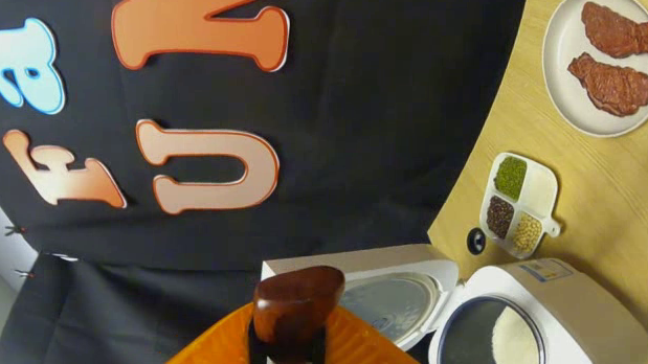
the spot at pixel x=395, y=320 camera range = 363mm
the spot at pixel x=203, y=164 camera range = 697mm
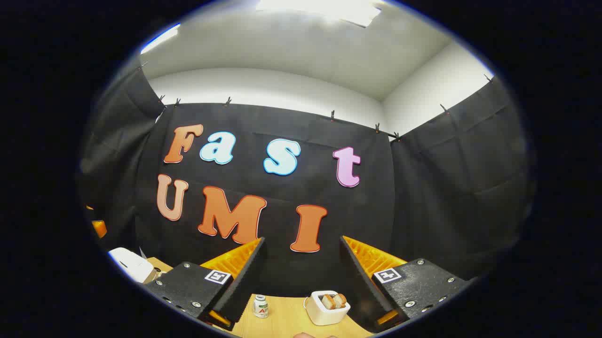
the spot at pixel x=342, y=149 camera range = 914mm
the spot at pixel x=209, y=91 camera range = 1415mm
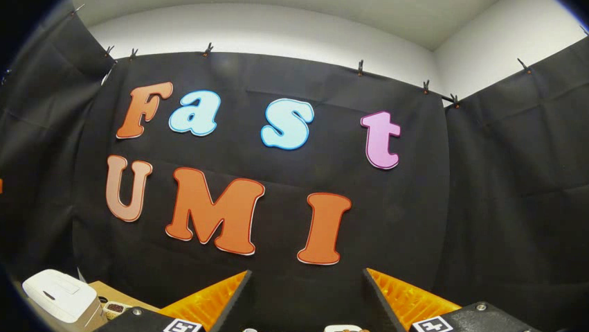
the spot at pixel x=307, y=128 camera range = 857mm
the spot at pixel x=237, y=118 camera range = 856mm
